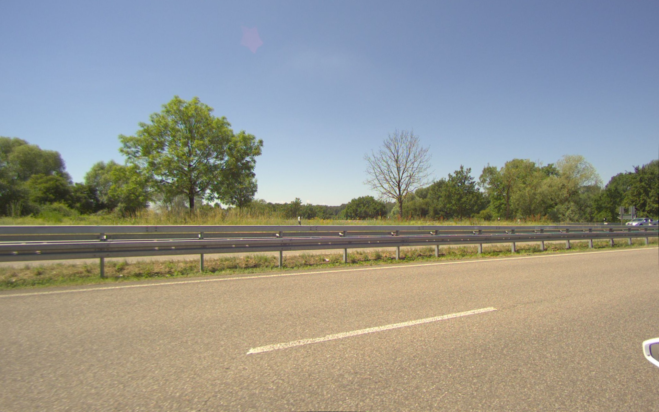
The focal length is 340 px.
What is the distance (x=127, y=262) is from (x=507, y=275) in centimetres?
889

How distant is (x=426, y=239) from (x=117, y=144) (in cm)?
2207

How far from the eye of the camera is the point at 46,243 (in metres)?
6.41

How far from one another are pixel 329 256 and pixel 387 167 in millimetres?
27778

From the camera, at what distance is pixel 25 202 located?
35528mm

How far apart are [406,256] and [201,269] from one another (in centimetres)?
597

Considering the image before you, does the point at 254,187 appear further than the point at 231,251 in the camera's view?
Yes

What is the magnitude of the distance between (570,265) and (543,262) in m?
0.64

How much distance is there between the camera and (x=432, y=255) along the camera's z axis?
1068 cm

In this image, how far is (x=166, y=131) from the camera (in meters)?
26.7

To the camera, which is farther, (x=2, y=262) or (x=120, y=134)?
(x=120, y=134)

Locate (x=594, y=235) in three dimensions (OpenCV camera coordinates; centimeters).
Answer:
(1449, 141, 1864)

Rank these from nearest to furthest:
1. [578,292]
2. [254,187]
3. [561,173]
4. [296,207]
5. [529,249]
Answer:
1. [578,292]
2. [529,249]
3. [254,187]
4. [561,173]
5. [296,207]

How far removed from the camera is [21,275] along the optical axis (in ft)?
22.3

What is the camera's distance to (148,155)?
24.7 meters

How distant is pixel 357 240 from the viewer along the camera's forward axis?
32.4 feet

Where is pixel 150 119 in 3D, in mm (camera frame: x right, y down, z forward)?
(-12446, -5859, 23194)

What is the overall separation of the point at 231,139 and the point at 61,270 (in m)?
18.7

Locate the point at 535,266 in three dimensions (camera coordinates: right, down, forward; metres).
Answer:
(5.39, 1.49, 8.95)

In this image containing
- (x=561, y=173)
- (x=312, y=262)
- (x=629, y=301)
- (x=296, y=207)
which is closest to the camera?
(x=629, y=301)

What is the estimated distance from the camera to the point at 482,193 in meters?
52.0

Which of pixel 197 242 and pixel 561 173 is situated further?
pixel 561 173

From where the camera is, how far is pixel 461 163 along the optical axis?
53.2m
